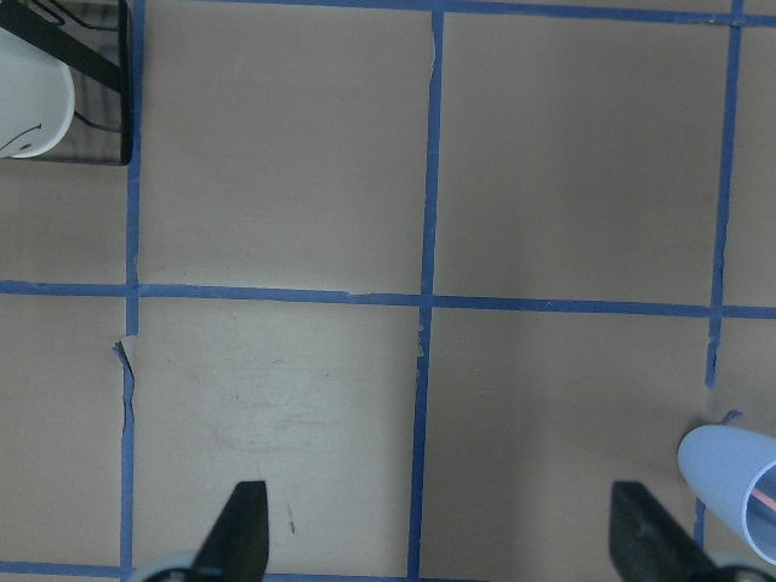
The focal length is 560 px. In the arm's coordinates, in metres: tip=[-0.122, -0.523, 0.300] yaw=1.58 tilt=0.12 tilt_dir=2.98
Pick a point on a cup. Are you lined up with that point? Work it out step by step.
Cup: at (725, 467)
Where the gripper would land: (402, 363)
Error right in the image ≈ 0.223 m
Error up in the image ≈ -0.069 m
Image right, in the arm's axes = (cos(yaw), sin(yaw)) = (cos(1.58), sin(1.58)) = (-0.009, 1.000)
Image up, in the arm's axes = (-sin(yaw), cos(yaw)) = (-1.000, -0.009)
Move = error right · image right + error up · image up = 0.223 · (-0.009, 1.000) + (-0.069) · (-1.000, -0.009) = (0.067, 0.224) m
Target = tip + move = (-0.122, -0.523) + (0.067, 0.224) = (-0.055, -0.299) m
Distance to move = √(0.067² + 0.224²) = 0.234 m
Lined up (within 0.02 m)? 0.234 ≥ 0.02, so no
